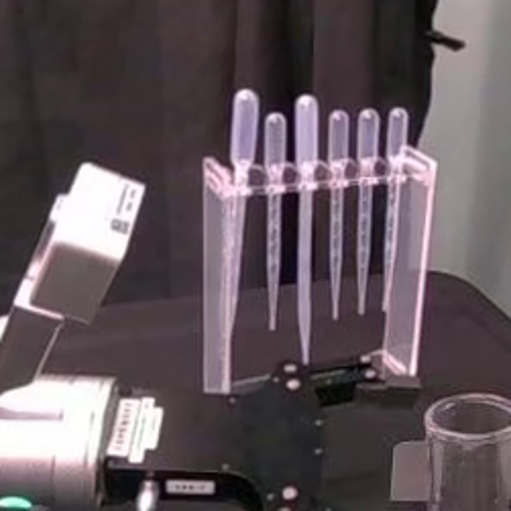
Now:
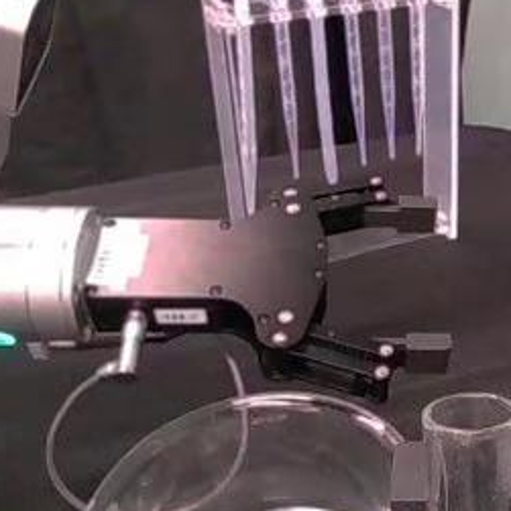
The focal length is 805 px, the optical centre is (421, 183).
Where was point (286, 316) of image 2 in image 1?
[289, 493]
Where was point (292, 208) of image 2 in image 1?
[292, 384]
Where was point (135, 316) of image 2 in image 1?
[148, 486]
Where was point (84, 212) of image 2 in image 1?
[109, 385]
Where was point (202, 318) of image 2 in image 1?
[209, 489]
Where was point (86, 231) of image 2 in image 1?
[110, 403]
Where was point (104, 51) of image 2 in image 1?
[62, 161]
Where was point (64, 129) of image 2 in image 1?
[10, 233]
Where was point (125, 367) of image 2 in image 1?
out of view
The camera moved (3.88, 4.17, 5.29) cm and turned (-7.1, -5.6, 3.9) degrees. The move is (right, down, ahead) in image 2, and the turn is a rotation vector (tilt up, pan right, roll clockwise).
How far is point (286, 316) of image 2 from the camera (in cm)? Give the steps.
Same point in image 1: (289, 493)
Lens distortion: small
Without the rotation = (289, 493) rotated by (7.1, 5.6, -3.9) degrees = (389, 386)
Parallax in x = 389 - 286 = 103 px
Pixels from centre = 389 - 421 = -32 px
Depth = (focal length * move right - pixels from centre * move ahead) / parallax = (805 * 3.88 - (-32) * 5.29) / 103 = (3123.4 - (-169.28)) / 103 = 3292.68 / 103 = 32.0 cm
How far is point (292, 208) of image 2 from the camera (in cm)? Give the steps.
Same point in image 1: (292, 384)
Lens distortion: small
Without the rotation = (292, 384) rotated by (7.1, 5.6, -3.9) degrees = (384, 285)
Parallax in x = 384 - 292 = 92 px
Pixels from centre = 384 - 421 = -37 px
Depth = (focal length * move right - pixels from centre * move ahead) / parallax = (805 * 3.88 - (-37) * 5.29) / 92 = (3123.4 - (-195.73)) / 92 = 3319.13 / 92 = 36.1 cm
